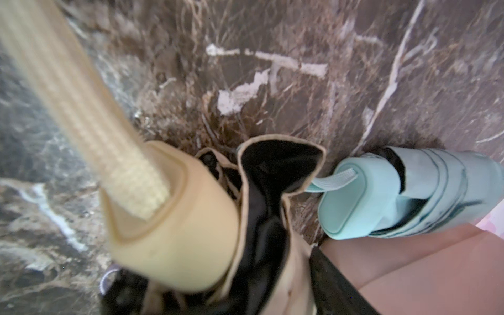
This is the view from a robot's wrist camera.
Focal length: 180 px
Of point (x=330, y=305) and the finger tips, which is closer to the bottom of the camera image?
point (x=330, y=305)
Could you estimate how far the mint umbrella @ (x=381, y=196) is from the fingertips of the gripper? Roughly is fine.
8 cm
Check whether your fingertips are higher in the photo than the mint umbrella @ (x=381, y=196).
no
